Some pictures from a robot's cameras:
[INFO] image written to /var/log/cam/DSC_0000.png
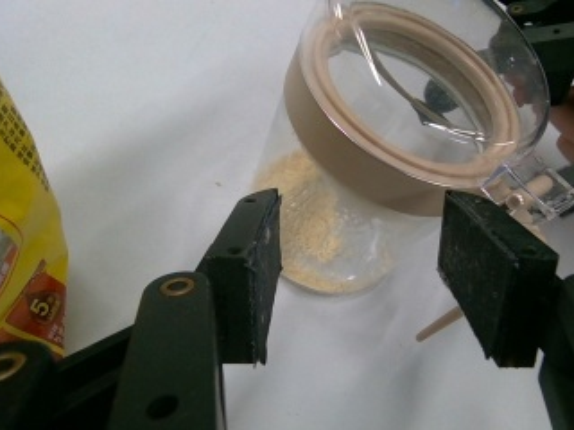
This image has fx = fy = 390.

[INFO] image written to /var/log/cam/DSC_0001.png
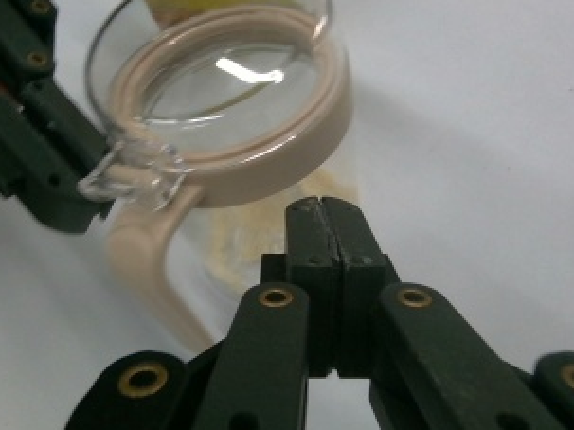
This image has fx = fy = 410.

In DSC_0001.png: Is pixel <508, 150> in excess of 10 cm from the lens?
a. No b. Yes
b
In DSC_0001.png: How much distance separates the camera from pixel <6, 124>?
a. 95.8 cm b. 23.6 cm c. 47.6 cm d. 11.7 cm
d
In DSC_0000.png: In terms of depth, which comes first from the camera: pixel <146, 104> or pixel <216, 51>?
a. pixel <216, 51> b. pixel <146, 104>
b
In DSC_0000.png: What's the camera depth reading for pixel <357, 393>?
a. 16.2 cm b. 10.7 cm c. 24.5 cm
a
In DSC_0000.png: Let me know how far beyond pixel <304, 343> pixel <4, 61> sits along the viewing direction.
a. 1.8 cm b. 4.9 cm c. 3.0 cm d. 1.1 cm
c
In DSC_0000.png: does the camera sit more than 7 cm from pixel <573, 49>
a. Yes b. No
a
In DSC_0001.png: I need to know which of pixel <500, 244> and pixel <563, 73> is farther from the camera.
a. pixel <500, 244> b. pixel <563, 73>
b
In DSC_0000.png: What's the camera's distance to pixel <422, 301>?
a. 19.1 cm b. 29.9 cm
a
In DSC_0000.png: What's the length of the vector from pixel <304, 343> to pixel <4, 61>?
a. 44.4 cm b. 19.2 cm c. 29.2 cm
b
